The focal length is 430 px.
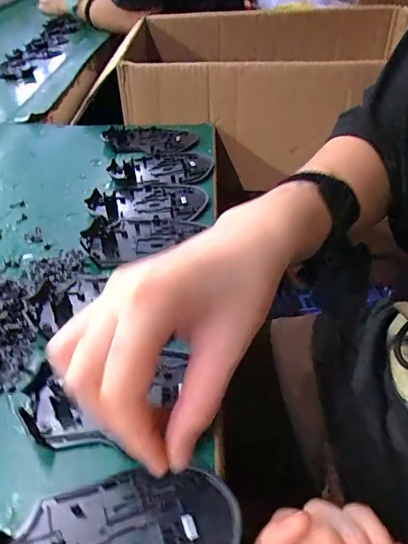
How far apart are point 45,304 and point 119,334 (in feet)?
0.55

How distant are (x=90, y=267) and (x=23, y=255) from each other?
64mm

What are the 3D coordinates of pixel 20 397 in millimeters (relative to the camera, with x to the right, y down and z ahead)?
(-111, 76, 262)

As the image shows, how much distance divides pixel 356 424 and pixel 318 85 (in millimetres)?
508

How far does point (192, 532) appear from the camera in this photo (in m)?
0.20

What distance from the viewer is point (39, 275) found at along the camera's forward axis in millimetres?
347

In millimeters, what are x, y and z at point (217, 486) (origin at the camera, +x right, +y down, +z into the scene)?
(7, 110, 221)

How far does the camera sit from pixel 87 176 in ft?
1.58

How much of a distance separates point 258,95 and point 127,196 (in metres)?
0.28

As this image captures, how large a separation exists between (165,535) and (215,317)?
109mm

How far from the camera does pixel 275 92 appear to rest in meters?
0.62

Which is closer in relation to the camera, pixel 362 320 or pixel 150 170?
pixel 362 320

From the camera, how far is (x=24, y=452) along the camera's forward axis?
239mm

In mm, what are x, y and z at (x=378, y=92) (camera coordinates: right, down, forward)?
(131, -135, 324)

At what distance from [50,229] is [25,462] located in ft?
0.74

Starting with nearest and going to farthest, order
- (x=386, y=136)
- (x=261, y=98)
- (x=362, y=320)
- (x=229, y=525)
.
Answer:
1. (x=229, y=525)
2. (x=386, y=136)
3. (x=362, y=320)
4. (x=261, y=98)

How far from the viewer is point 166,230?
0.40 meters

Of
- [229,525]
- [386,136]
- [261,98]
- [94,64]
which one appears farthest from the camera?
[94,64]

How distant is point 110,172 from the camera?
46.8 centimetres

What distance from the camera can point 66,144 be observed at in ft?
1.74

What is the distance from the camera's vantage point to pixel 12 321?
0.994ft

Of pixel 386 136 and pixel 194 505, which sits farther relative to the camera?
pixel 386 136

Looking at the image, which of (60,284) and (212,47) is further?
(212,47)
